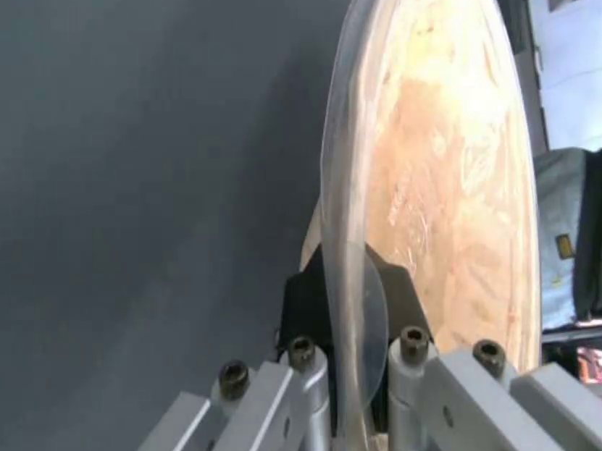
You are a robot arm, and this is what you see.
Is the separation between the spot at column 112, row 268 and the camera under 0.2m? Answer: Yes
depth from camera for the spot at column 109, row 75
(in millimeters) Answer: Estimated at 109mm.
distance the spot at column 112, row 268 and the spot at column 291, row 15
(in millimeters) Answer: Somewhere around 136mm.
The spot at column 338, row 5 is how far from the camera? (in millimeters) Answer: The camera is 235mm from the spot at column 338, row 5.
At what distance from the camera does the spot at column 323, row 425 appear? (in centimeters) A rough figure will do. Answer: It's about 10cm away.
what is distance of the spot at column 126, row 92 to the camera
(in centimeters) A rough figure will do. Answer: 11cm, roughly.
